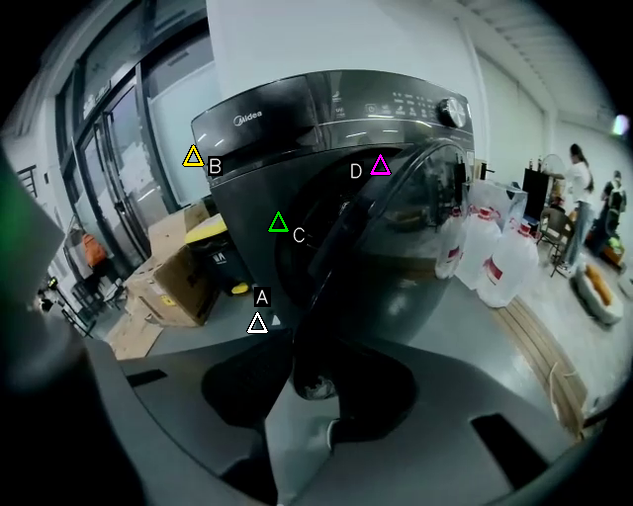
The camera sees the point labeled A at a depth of seventy-four centimetres.
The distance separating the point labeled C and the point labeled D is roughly twenty centimetres.
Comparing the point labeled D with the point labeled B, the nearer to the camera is the point labeled D.
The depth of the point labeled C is twenty-five centimetres.
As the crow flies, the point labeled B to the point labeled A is one hundred forty-three centimetres.
